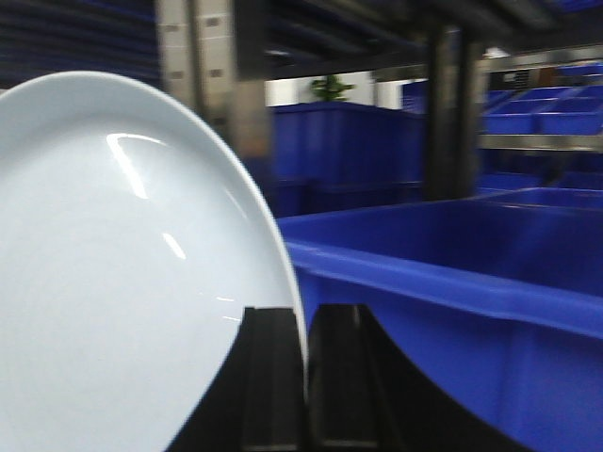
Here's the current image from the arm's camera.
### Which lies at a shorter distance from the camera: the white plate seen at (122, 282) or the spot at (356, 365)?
the spot at (356, 365)

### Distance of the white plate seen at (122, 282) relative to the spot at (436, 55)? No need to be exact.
86 cm

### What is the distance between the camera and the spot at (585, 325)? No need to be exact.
20 cm

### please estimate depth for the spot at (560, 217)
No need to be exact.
63 cm

